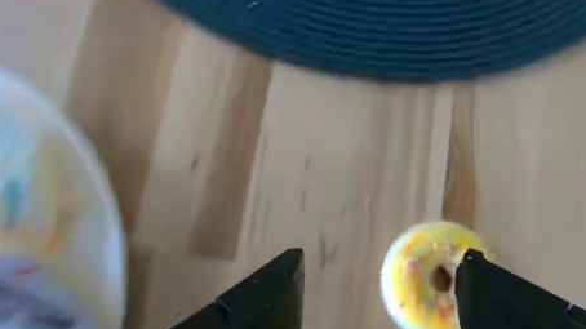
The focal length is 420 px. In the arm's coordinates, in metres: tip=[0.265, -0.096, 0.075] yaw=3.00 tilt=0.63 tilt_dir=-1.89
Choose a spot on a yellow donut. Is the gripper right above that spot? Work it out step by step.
Yellow donut: at (430, 281)
Going straight down, the gripper lands at: (349, 292)
Gap right in the image ≈ 0.033 m
Gap up in the image ≈ 0.003 m
Image right, in the arm's axes = (cos(yaw), sin(yaw)) = (cos(3.00), sin(3.00)) = (-0.990, 0.141)
Image up, in the arm's axes = (-sin(yaw), cos(yaw)) = (-0.141, -0.990)
Move = gap right · image right + gap up · image up = 0.033 · (-0.990, 0.141) + 0.003 · (-0.141, -0.990) = (-0.033, 0.002) m
Goal = tip + move = (0.265, -0.096) + (-0.033, 0.002) = (0.232, -0.094) m
Distance to move = √((-0.033)² + 0.002²) = 0.033 m
Lined up (within 0.02 m)? 0.033 ≥ 0.02, so no
